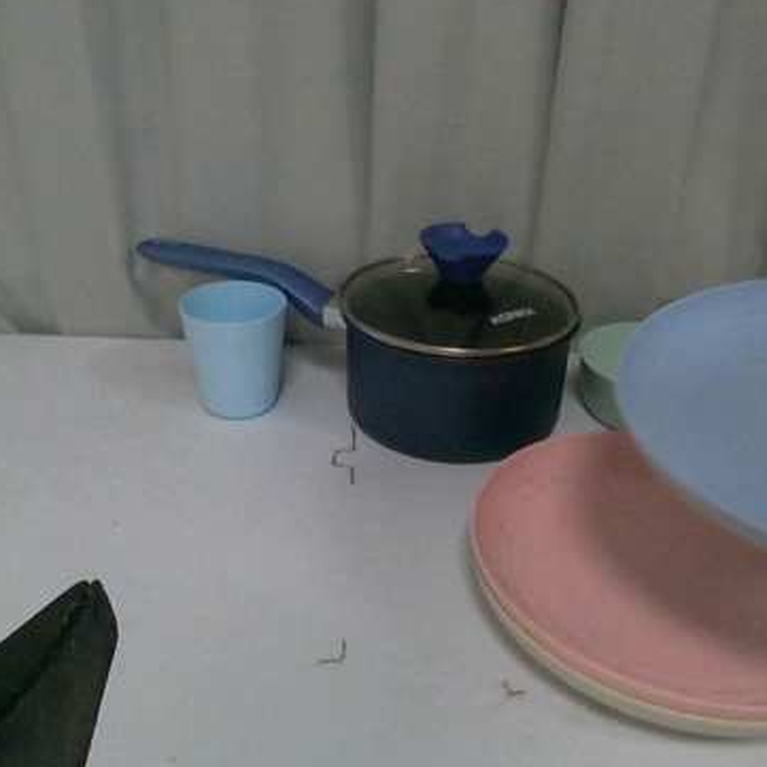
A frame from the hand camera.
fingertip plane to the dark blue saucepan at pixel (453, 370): 400 mm
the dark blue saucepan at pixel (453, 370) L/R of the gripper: right
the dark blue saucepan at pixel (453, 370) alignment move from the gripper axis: right: 49 mm; down: 176 mm
